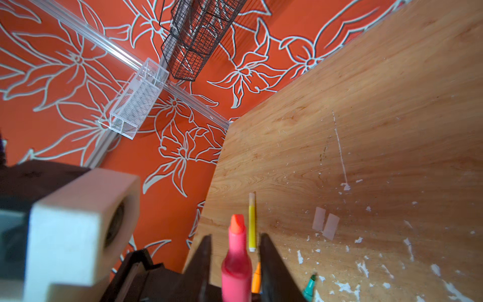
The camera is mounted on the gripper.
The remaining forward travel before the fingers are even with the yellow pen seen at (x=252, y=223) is 9.1 inches.
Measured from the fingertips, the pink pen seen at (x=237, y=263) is 0.6 inches away.
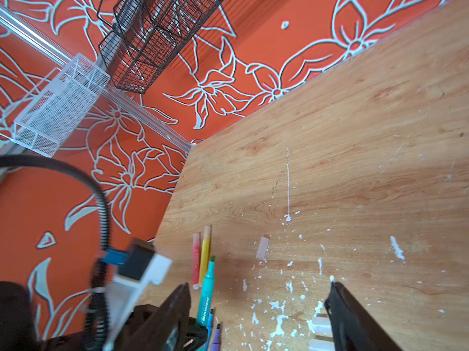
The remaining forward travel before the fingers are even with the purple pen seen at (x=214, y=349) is 4.9 inches.
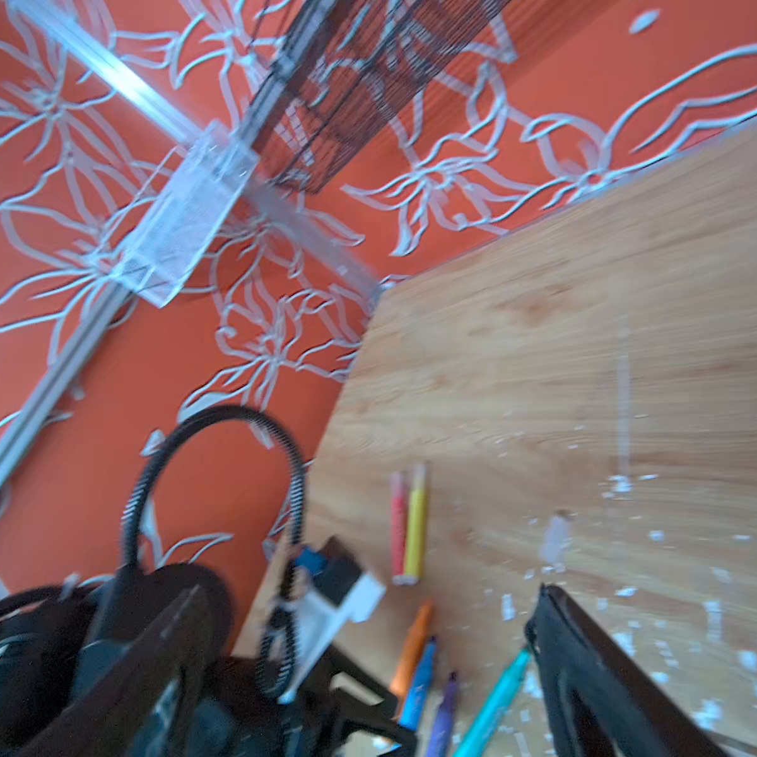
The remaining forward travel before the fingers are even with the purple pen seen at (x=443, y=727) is 5.1 inches.
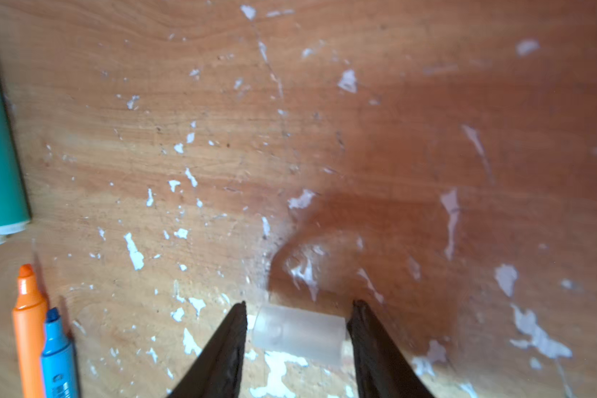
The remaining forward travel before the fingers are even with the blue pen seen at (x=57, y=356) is 1.2 inches.
